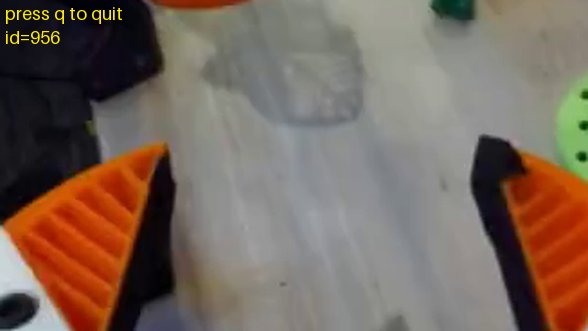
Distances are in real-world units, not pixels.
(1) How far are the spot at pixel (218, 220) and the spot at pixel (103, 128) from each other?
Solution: 5.4 inches
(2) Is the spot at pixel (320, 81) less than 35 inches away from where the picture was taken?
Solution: yes
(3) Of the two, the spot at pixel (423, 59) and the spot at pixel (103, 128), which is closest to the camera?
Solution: the spot at pixel (423, 59)
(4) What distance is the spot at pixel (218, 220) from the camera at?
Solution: 18.5 inches
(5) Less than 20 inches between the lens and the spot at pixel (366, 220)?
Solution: yes
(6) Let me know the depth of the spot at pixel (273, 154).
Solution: 18.5 inches
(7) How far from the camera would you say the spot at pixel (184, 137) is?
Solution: 19.8 inches
